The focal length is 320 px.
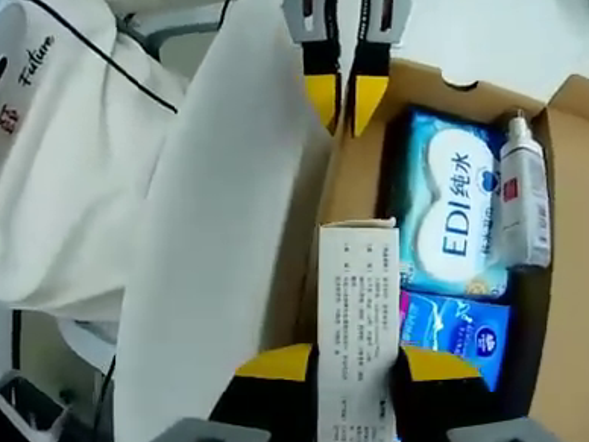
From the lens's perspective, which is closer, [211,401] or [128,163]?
[211,401]

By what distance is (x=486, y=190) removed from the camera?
19.5cm

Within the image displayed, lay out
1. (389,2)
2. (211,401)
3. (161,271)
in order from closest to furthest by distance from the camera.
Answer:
(389,2), (211,401), (161,271)

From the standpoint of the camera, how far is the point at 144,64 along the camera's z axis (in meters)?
0.31

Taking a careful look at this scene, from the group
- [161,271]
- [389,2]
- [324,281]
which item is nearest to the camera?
[324,281]

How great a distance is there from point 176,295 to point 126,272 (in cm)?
6.1

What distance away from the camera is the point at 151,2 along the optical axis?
0.31 m

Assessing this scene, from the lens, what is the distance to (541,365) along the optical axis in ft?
0.45

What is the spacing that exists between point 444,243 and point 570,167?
11.2 centimetres

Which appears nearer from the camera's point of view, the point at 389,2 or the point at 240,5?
the point at 389,2

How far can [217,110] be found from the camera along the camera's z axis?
300 mm

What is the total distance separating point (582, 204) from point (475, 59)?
0.23 metres

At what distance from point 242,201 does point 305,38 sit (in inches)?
5.86

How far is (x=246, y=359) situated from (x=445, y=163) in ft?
0.71

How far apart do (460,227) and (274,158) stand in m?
0.17

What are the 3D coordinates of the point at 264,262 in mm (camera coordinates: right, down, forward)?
(-25, 34, 264)

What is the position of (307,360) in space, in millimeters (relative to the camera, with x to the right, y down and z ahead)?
(3, 45, 96)

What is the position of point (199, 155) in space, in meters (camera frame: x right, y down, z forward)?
(-0.091, -0.060, 0.291)

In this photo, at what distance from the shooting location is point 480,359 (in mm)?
171

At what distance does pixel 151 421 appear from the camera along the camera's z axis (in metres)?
0.24

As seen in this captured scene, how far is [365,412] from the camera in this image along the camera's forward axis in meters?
0.10

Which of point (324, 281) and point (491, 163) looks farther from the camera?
point (491, 163)

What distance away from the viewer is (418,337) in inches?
7.12
